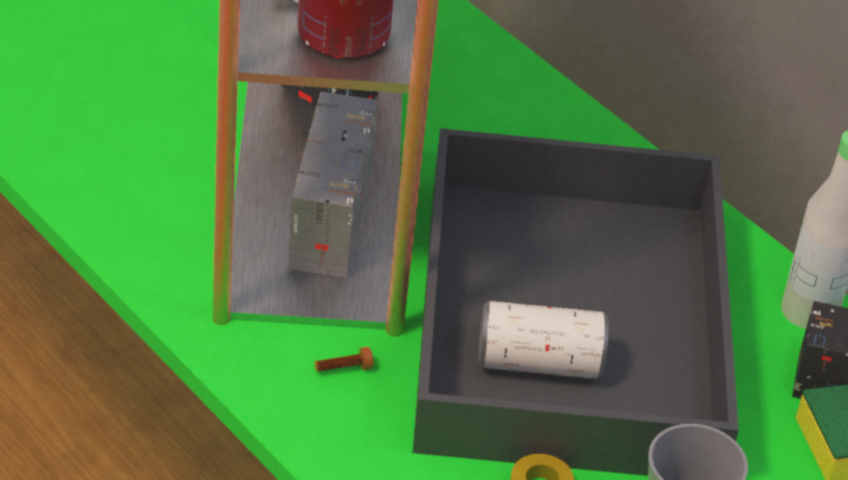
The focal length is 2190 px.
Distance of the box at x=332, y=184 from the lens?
About 2.20 metres.
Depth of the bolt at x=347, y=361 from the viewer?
About 2.15 metres.
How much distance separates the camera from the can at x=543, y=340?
About 2.13 metres.
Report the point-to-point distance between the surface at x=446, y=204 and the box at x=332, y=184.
About 0.19 metres.
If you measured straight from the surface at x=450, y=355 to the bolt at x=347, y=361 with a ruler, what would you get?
About 0.11 metres.
